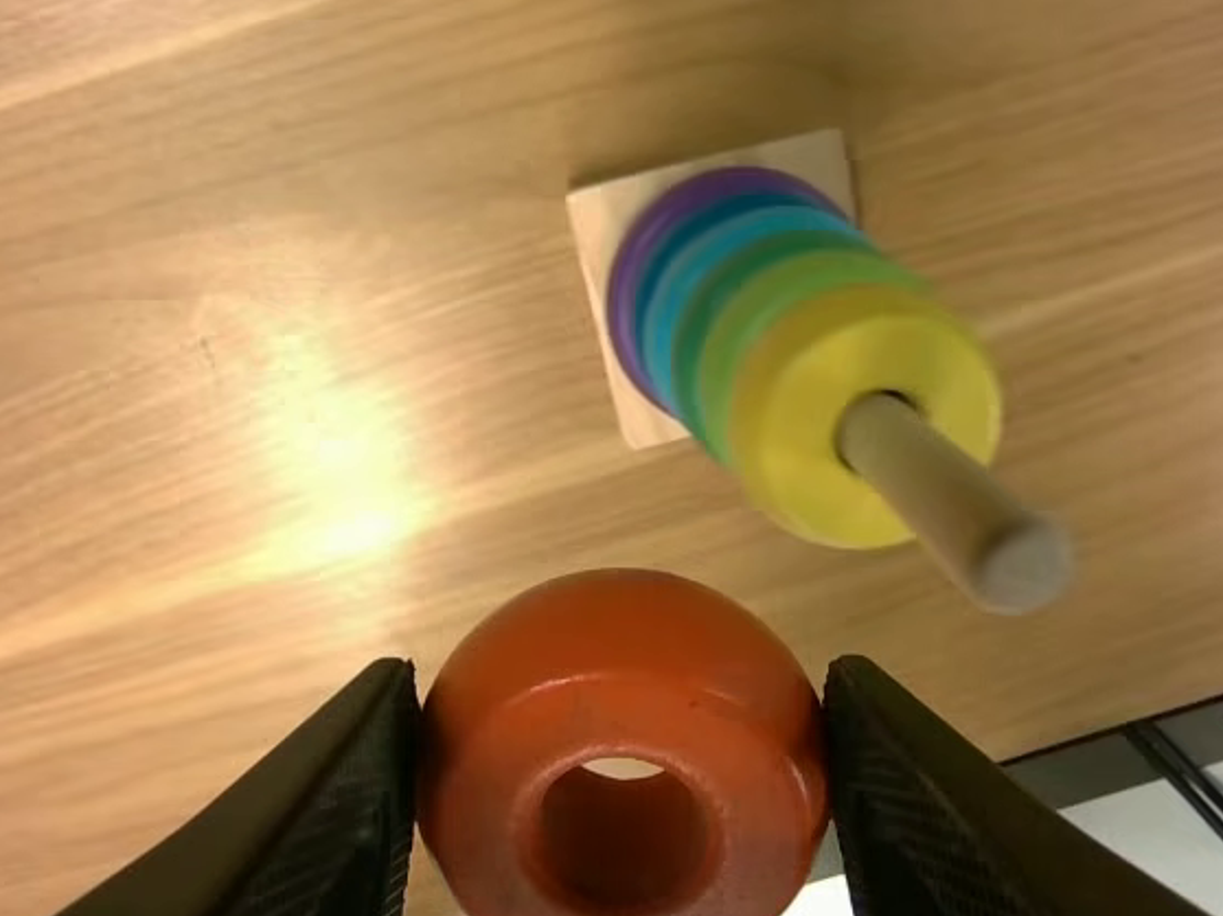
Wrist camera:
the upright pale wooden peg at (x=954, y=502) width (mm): 13
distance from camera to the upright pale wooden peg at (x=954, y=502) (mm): 113
